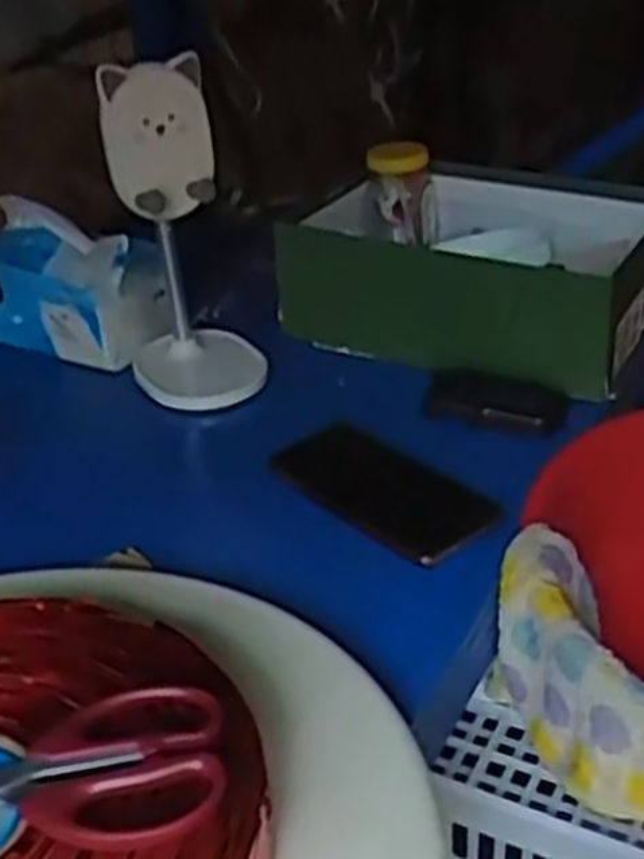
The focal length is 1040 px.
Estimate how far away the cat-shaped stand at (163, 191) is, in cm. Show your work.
Opposite edges: (151, 62), (207, 411)
Physical span ≈ 27.2 cm
Span in pixels = √((207 - 151)² + (411 - 62)²) = 353 px
Depth = focal length × physical span / span in pixels = 1040 × 27.2 / 353 = 80.1 cm
